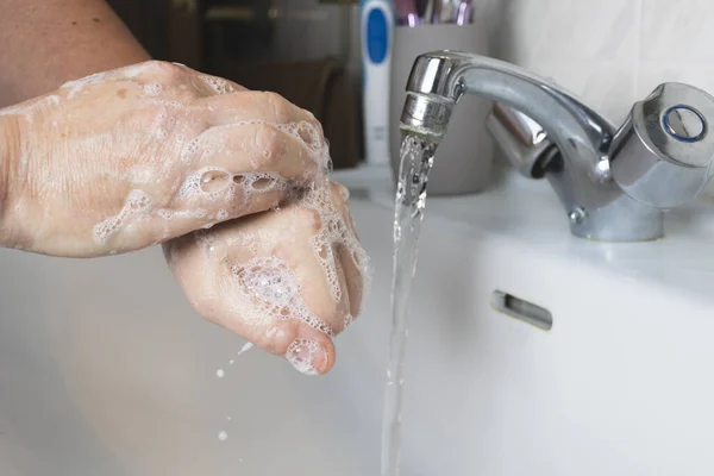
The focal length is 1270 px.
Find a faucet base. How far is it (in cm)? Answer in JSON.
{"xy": [618, 223], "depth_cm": 65.5}
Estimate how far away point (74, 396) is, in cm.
77.2
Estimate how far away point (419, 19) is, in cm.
82.2
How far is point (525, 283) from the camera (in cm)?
64.3
